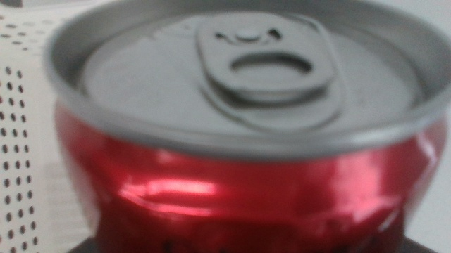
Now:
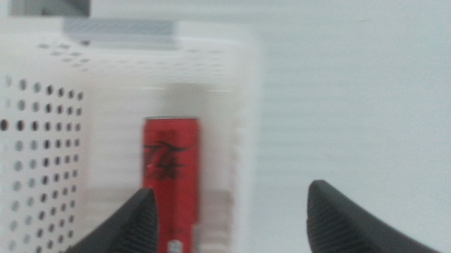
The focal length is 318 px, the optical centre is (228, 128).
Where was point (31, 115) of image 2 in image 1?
out of view
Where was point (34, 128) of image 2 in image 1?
out of view
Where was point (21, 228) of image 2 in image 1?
out of view
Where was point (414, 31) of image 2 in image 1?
out of view
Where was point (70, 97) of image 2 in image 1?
[18, 74]
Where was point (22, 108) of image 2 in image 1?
out of view
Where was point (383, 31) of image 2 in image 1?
out of view
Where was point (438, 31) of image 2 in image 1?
out of view
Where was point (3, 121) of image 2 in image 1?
out of view
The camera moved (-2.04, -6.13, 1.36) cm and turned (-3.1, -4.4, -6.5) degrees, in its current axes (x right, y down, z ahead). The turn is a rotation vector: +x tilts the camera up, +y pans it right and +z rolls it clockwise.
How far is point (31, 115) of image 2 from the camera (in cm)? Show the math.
Same point in image 1: out of view, so can't triangulate
Estimated depth ≈ 25.8 cm
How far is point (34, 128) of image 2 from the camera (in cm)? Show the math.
Same point in image 1: out of view, so can't triangulate
Estimated depth ≈ 26.5 cm
